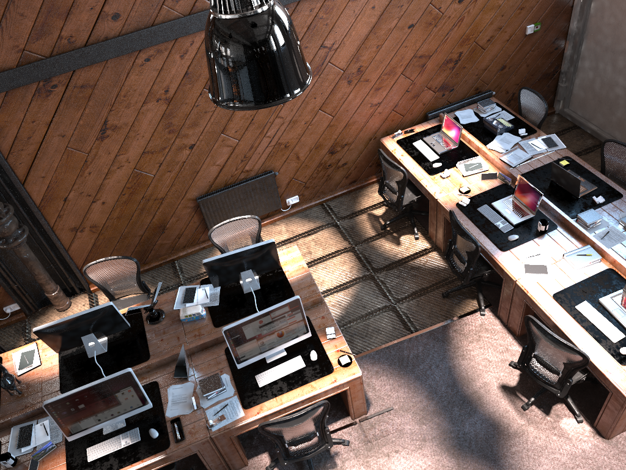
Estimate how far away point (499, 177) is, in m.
6.103
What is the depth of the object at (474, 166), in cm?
635.3
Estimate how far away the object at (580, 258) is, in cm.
516.6
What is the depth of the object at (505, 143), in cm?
661.1
